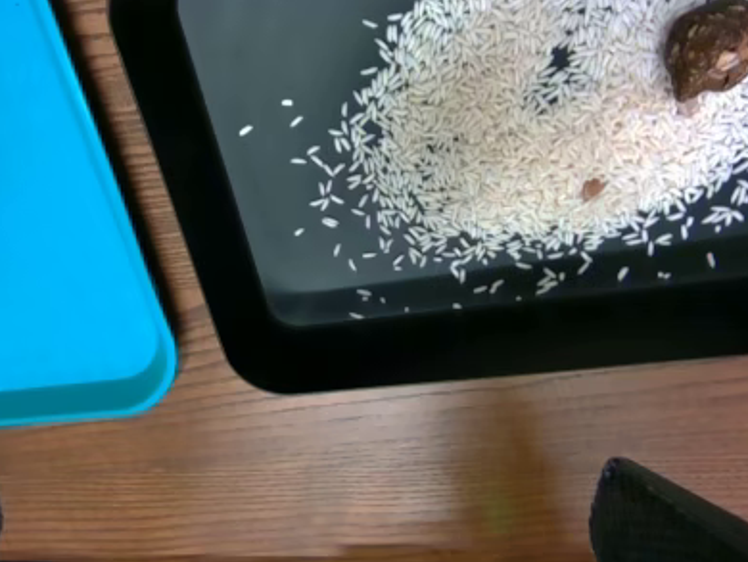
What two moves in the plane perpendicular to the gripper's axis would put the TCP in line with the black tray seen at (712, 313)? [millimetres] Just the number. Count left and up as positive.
(-170, -52)
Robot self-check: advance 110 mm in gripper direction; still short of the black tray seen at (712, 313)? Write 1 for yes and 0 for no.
1
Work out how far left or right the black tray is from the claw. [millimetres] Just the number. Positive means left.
-170
